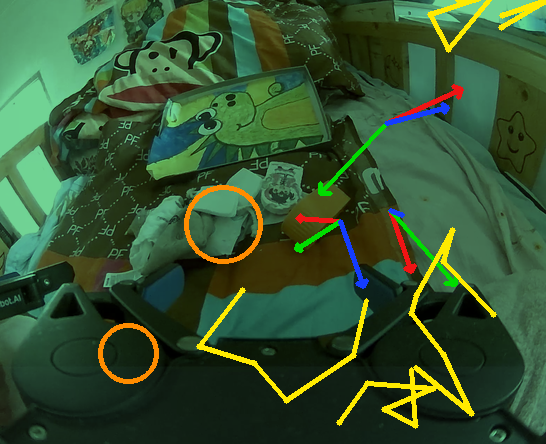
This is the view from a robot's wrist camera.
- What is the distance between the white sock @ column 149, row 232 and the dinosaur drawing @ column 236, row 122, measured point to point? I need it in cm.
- 31.3 cm
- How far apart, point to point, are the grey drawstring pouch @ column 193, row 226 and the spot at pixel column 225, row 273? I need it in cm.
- 7.2 cm
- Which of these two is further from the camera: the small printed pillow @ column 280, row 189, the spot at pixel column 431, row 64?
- the spot at pixel column 431, row 64
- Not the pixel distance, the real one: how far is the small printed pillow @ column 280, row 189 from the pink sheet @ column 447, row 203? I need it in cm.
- 23.0 cm
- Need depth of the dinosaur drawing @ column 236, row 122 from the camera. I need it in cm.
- 53.6 cm
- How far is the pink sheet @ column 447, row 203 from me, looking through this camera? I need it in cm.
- 30.5 cm
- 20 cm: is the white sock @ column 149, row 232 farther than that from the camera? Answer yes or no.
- yes
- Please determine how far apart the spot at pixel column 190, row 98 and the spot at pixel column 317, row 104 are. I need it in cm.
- 30.4 cm
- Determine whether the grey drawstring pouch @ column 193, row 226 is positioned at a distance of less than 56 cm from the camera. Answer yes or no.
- yes
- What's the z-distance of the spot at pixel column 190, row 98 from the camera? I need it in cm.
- 57.8 cm
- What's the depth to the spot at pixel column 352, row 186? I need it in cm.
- 36.7 cm
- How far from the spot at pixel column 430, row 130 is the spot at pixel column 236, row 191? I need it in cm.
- 38.1 cm
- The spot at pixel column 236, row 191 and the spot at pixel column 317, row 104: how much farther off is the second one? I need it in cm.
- 13.2 cm
